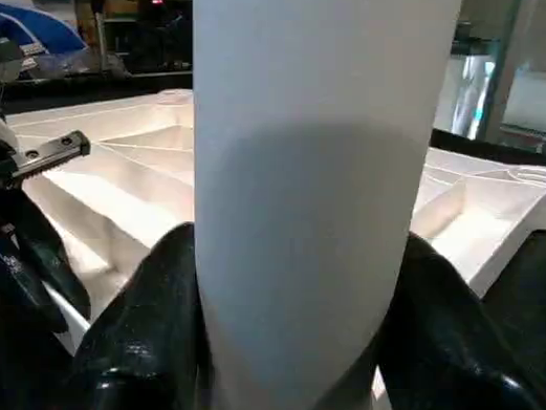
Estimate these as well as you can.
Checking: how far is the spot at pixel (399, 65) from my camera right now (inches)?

1.9 in

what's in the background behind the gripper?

There's a pale tray-like structure split into compartments, with some blurry equipment beyond it.

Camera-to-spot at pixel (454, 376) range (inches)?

2.1 in

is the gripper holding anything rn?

a smooth, tube-like object

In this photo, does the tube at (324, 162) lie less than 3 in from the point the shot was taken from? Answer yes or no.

yes

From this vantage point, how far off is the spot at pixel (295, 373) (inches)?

2.6 in

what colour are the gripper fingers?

The fingers are black.

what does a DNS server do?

It translates domain names into IP addresses.

